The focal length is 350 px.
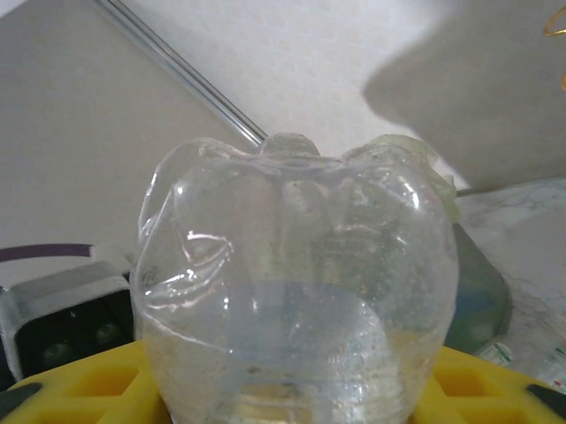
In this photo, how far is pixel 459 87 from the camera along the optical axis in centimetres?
56.8

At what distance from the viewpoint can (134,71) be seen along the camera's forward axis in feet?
2.712

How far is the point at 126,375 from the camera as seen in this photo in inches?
2.81

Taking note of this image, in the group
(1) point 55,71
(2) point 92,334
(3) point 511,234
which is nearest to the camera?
(2) point 92,334

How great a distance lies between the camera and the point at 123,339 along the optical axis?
5.98 inches

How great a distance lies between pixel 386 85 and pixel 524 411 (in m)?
0.654

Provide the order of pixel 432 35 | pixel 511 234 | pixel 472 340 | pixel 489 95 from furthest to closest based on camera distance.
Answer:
1. pixel 511 234
2. pixel 489 95
3. pixel 432 35
4. pixel 472 340

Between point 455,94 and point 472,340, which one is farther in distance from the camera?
point 455,94

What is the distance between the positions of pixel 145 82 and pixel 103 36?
0.426 feet

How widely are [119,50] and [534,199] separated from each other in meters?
0.923

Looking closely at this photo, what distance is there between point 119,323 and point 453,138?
67.3 cm

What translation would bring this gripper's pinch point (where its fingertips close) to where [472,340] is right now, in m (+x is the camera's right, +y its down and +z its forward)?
(0.264, 0.139, 0.388)

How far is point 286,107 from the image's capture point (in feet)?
2.696

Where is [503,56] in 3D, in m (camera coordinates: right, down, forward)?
(0.318, -0.228, 0.496)

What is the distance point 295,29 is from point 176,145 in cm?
40.4

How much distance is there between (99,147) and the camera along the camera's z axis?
76.4cm

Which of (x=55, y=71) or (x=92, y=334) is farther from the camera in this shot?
(x=55, y=71)

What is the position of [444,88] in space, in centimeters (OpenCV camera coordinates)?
(27.3, -21.3, 58.2)

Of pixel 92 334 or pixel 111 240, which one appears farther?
pixel 111 240

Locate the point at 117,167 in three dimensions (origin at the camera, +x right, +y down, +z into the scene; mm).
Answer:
(-372, -107, 777)

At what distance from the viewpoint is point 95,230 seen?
73.8cm

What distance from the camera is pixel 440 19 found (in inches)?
19.49

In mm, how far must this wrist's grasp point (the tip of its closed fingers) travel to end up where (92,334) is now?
93

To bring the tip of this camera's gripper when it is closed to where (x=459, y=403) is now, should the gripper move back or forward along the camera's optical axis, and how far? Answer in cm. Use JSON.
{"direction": "back", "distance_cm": 3.4}

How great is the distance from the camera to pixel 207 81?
2.919ft

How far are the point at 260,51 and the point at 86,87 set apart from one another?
39.6cm

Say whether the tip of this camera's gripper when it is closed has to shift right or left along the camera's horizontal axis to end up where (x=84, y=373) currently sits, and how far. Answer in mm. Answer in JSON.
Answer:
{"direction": "left", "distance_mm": 40}
